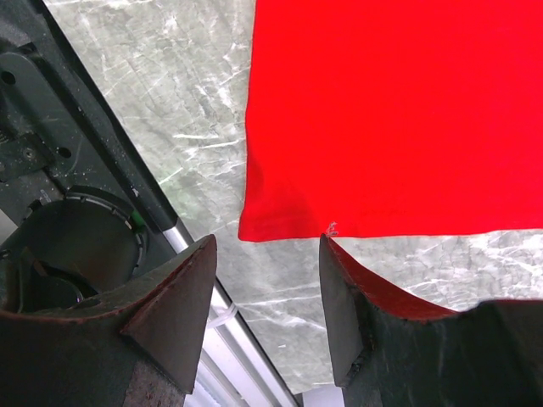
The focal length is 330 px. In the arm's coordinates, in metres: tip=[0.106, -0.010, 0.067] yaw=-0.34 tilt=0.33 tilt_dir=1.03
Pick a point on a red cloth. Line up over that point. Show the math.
Red cloth: pixel (394, 112)
Going straight down, the gripper lands at: (263, 179)
Error right in the picture ≈ 0.075 m
Error up in the picture ≈ 0.038 m
Picture right, in the arm's axes = (cos(yaw), sin(yaw)) = (cos(-0.34), sin(-0.34)) = (0.943, -0.333)
Picture up, in the arm's axes = (-sin(yaw), cos(yaw)) = (0.333, 0.943)
Move = error right * picture right + error up * picture up = 0.075 * (0.943, -0.333) + 0.038 * (0.333, 0.943) = (0.083, 0.011) m
Target = tip + move = (0.106, -0.010) + (0.083, 0.011) = (0.189, 0.001) m
Length of the move = sqrt(0.083^2 + 0.011^2) = 0.084 m
Lined up before moving (within 0.02 m)? 0.084 >= 0.02, so no
